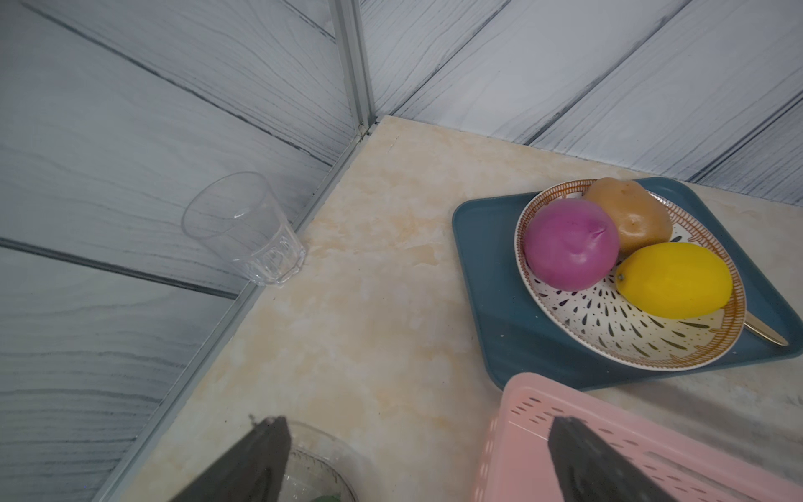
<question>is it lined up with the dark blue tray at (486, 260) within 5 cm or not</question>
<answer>no</answer>
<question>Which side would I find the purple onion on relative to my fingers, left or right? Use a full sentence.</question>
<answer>With respect to the fingers, the purple onion is located on the right.</answer>
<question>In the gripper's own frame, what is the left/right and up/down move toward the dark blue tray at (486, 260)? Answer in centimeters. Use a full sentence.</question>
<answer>The in-plane displacement from the gripper axis to the dark blue tray at (486, 260) amounts to 9.1 cm right and 5.9 cm down.</answer>
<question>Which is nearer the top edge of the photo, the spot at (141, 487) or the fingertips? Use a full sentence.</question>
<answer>The fingertips are closer to the top edge than the spot at (141, 487).</answer>
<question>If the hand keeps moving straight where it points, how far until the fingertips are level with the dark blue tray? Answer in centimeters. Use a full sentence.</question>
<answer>The gripper's remaining advance to be level with the dark blue tray is 22.0 cm.</answer>
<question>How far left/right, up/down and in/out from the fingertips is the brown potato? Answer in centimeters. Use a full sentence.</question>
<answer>The move that takes the tool tip to the brown potato, in its own frame, is 21.4 cm right, 0.3 cm up and 19.5 cm forward.</answer>
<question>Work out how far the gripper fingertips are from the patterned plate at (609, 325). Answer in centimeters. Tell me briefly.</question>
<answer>Distance from the fingertips to the patterned plate: 26.1 cm.</answer>
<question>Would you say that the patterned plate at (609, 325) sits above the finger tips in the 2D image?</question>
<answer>Yes.</answer>
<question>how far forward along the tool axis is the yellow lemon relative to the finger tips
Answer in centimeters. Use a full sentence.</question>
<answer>The remaining forward travel before the fingers are even with the yellow lemon is 14.0 cm.</answer>
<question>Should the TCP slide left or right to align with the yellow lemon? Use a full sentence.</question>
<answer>The lateral correction needed for the yellow lemon is to the right.</answer>
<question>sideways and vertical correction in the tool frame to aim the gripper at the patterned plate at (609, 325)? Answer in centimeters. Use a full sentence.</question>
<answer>Aligning the claw with the patterned plate at (609, 325) in the gripper's own frame takes 19.5 cm right and 8.7 cm down.</answer>
